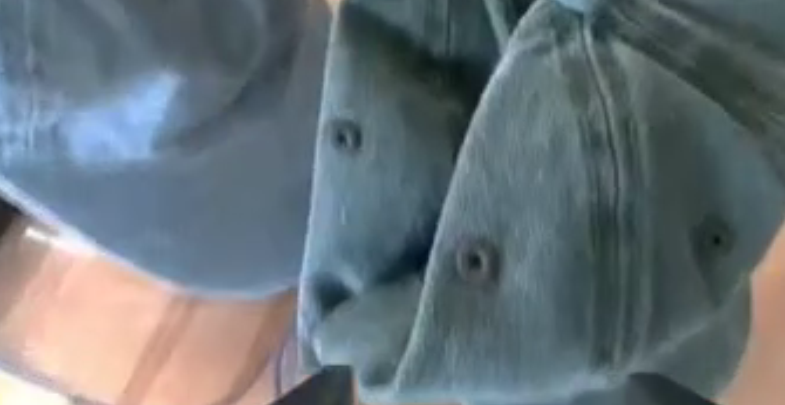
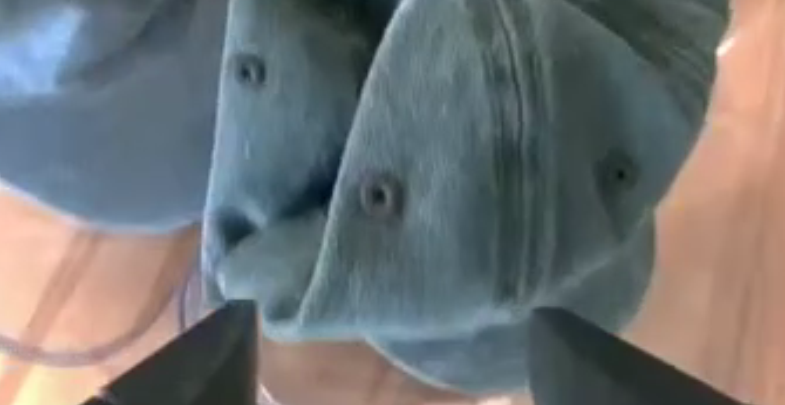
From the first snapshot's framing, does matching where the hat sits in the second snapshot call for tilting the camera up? No
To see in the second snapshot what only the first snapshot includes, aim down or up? Up
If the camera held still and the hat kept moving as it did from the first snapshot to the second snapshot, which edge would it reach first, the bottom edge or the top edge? The top edge
